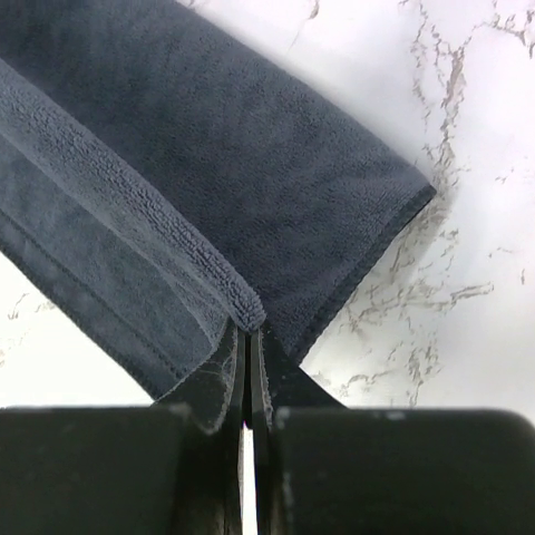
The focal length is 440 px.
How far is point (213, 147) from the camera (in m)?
0.225
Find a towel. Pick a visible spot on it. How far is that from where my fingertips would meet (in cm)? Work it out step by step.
Where the fingertips would meet: at (249, 329), depth: about 14.9 cm
Towel: at (174, 188), depth: about 23.1 cm
Ahead = object depth - fingertip depth = 23.1 - 14.9 = 8.2 cm
Right of the fingertips: about -4.1 cm
Down from the fingertips: about -6.3 cm
Straight-line distance = sqrt(ahead^2 + right^2 + down^2) = sqrt(8.2^2 + (-4.1)^2 + (-6.3)^2) = 11.1 cm
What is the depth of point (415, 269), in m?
0.208
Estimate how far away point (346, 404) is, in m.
0.219
